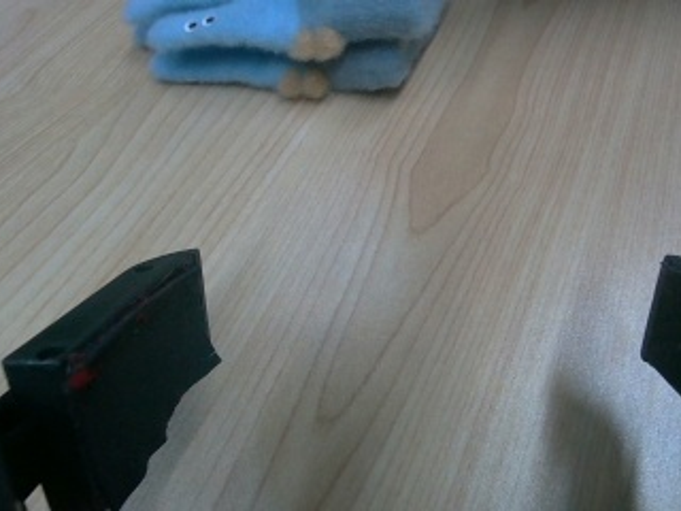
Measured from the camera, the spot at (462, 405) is 10.6 centimeters away.
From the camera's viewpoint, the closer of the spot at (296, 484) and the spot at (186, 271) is the spot at (186, 271).
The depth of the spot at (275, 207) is 14.8 centimeters.
